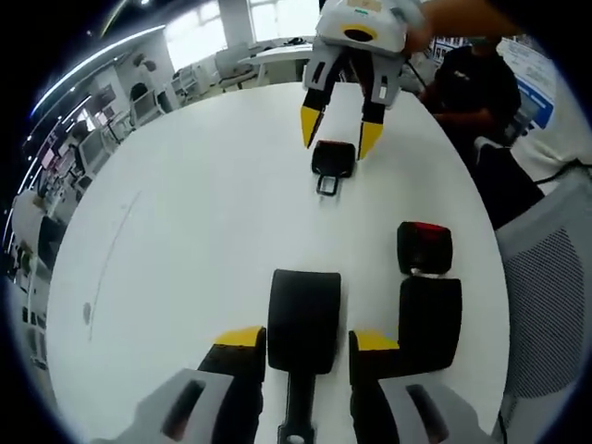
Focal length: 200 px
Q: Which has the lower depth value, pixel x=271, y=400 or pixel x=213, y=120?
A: Pixel x=271, y=400
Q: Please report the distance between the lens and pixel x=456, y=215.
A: 18.0 cm
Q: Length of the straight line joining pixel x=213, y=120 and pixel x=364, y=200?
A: 36.3 cm
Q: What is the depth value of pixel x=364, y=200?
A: 19.7 cm
